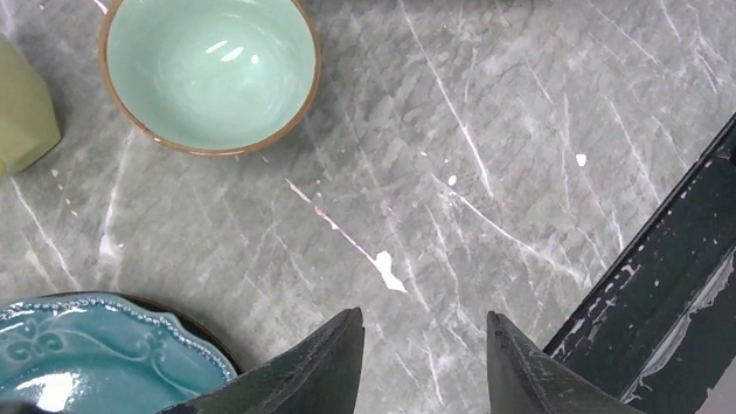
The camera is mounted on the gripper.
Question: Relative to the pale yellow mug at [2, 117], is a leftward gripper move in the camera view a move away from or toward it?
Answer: Toward.

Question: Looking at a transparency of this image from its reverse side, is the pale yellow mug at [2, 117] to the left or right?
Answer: Right.

